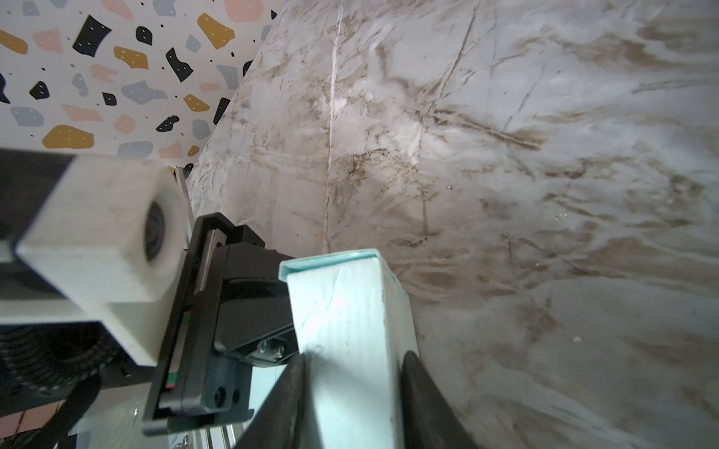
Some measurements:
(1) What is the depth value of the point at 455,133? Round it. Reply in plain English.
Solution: Around 18 centimetres.
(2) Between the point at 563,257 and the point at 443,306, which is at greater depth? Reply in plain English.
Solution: The point at 443,306 sits farther back.
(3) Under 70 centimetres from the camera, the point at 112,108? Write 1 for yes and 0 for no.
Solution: 1
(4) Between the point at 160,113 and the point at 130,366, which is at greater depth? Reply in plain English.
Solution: The more distant is the point at 160,113.
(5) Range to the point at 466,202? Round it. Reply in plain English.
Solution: 17 centimetres from the camera.
